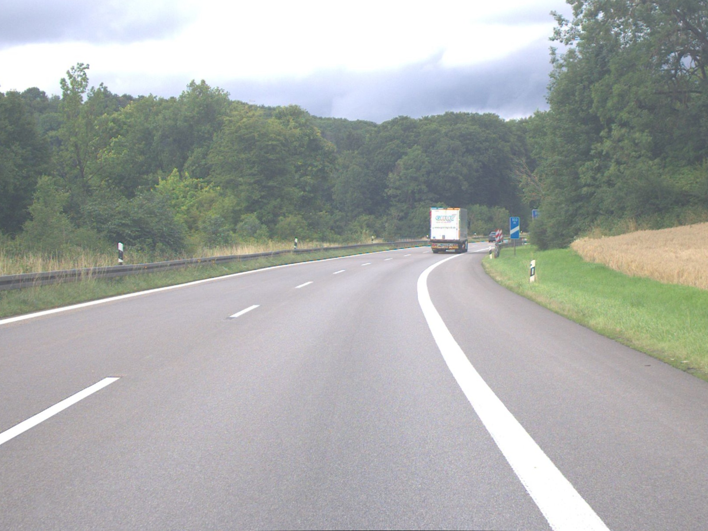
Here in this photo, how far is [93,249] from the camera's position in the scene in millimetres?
45718

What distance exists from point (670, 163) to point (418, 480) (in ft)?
235

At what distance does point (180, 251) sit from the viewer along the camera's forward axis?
60781mm

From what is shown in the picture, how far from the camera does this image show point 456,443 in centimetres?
1155

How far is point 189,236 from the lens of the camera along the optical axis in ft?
204

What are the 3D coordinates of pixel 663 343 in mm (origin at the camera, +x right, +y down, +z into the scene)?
(4400, 1097, 21537)

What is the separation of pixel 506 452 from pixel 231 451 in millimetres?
1990

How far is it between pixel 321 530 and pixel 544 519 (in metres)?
1.27

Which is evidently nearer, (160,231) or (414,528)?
(414,528)

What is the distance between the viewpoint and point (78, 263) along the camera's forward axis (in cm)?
3971

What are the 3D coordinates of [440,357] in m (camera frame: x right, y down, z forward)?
(1.11, 1.18, 19.55)

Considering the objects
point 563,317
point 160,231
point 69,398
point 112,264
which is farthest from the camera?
point 160,231

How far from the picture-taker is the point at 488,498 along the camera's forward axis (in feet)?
29.6

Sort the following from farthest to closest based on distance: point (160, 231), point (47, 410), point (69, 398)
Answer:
point (160, 231)
point (69, 398)
point (47, 410)

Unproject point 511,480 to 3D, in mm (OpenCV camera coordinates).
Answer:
(1015, 1374, 9731)

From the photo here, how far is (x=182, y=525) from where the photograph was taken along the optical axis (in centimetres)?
811

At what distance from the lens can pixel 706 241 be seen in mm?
62932

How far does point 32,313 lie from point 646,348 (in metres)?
12.7

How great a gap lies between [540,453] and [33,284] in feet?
74.0

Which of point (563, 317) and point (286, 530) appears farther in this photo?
point (563, 317)

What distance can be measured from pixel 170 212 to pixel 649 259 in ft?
64.6

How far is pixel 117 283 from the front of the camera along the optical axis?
128 feet

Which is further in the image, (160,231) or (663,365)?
(160,231)
